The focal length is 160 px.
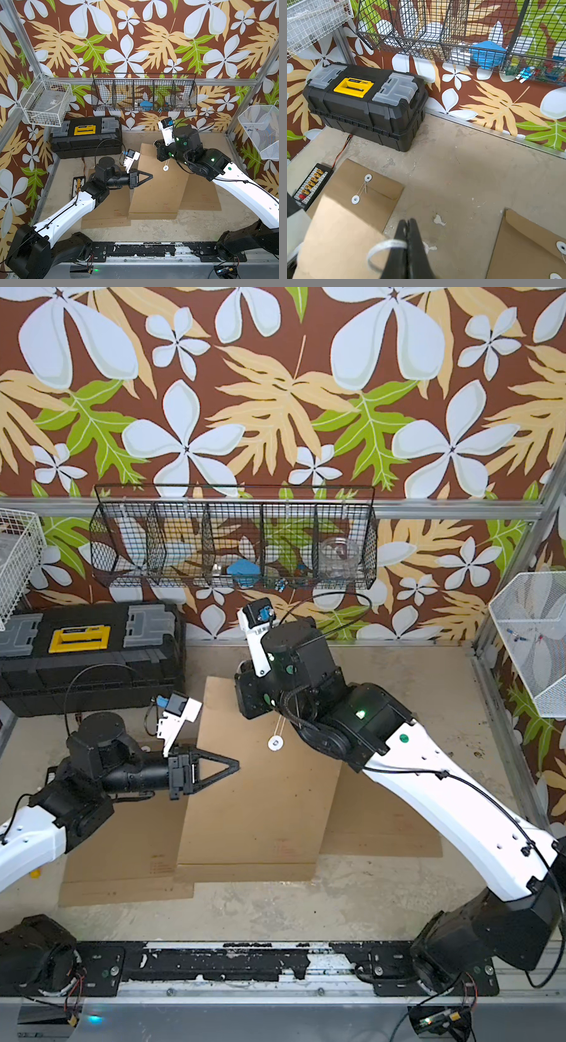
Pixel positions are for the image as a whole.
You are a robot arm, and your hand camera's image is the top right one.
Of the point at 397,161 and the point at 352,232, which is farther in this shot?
the point at 397,161

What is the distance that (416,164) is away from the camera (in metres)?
0.519

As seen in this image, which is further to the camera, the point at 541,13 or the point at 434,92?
the point at 434,92

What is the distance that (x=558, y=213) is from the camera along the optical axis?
0.441m

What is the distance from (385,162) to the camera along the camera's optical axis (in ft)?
1.721

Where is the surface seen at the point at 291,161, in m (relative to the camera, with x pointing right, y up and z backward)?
(-0.563, -0.084, -0.580)

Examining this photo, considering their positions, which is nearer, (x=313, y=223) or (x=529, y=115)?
(x=313, y=223)

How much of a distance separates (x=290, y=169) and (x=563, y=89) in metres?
0.868

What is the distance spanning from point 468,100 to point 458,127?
9.5 cm

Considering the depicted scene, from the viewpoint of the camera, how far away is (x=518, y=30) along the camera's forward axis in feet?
1.152

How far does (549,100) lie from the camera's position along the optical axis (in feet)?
1.547

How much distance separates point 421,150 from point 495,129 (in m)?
0.286

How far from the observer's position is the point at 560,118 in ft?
1.619

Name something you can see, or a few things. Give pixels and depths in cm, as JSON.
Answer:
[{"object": "bag", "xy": [340, 241], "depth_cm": 9.1}]

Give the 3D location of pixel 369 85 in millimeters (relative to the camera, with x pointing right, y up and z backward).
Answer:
(-178, 157, -470)

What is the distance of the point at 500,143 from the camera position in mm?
561

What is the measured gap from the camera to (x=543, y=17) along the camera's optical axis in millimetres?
355

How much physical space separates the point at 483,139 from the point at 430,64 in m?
0.301
